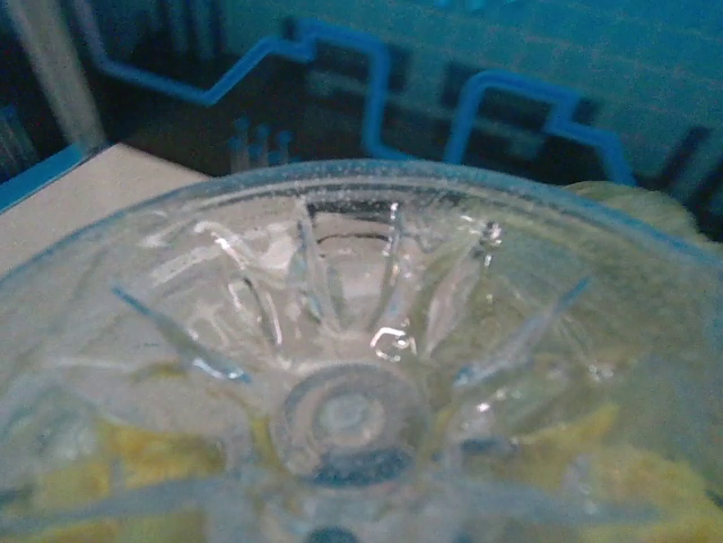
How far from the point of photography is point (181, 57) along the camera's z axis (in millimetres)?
642

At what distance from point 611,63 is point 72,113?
839 millimetres

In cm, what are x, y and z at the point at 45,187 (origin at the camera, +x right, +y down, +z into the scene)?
(-52.4, -14.6, 72.2)

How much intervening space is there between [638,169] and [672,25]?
0.14m

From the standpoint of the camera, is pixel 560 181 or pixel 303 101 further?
pixel 303 101

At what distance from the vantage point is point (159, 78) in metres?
0.68

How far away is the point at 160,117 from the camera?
0.74 m

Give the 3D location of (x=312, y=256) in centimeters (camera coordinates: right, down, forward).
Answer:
(-1.9, -0.7, 16.6)

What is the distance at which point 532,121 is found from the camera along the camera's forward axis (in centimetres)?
50.7

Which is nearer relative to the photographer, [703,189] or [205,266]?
[205,266]

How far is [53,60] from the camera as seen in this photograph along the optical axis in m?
0.71

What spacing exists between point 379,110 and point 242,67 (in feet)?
0.68

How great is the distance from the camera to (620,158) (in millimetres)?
495

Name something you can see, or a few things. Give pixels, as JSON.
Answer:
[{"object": "clear bottle", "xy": [339, 373]}]

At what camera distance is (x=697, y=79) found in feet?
1.38

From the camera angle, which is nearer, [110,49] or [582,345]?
[582,345]

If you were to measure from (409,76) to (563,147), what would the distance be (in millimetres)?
200

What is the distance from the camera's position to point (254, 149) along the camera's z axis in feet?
2.30
